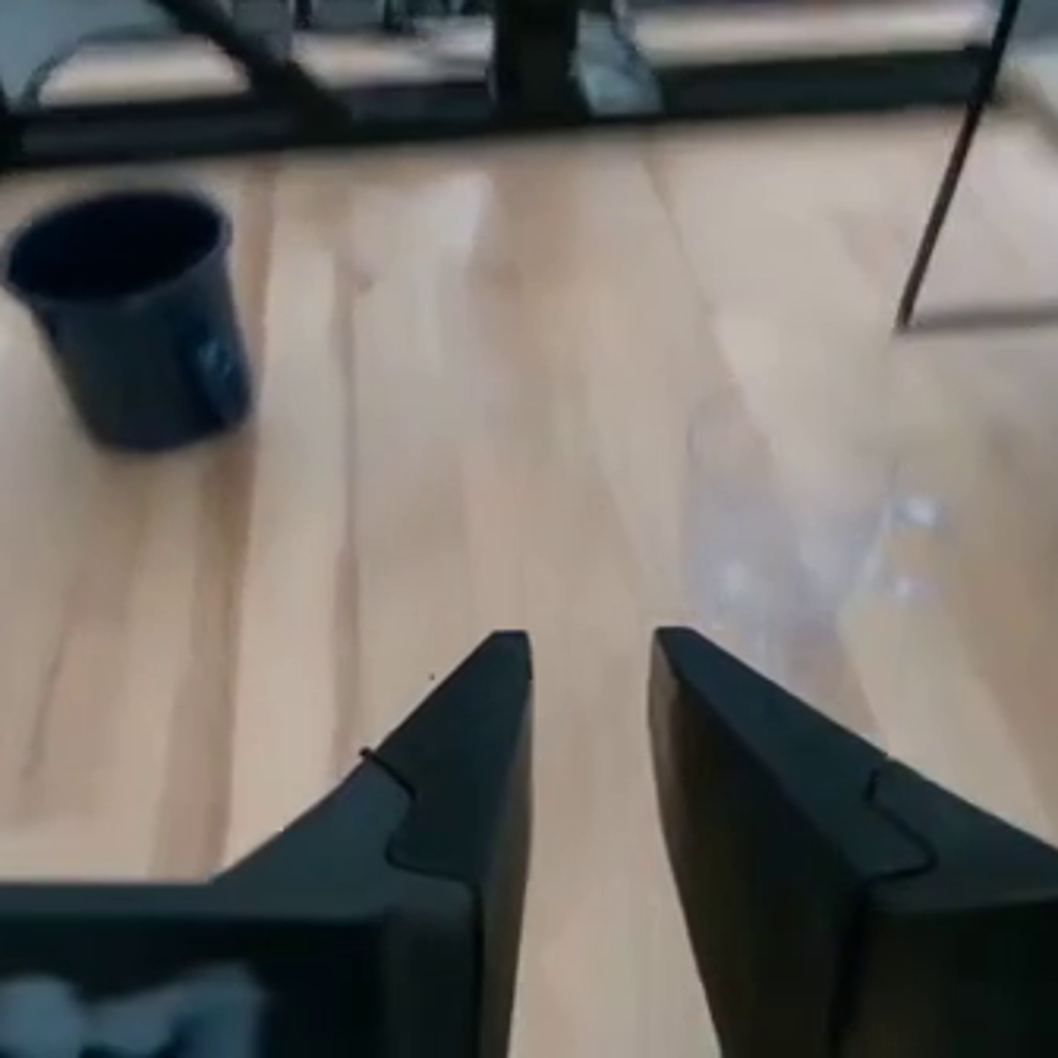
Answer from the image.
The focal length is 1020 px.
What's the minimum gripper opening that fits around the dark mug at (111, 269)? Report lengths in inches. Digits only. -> 3.1
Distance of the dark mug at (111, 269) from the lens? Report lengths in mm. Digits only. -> 481
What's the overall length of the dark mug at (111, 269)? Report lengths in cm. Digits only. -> 12.0
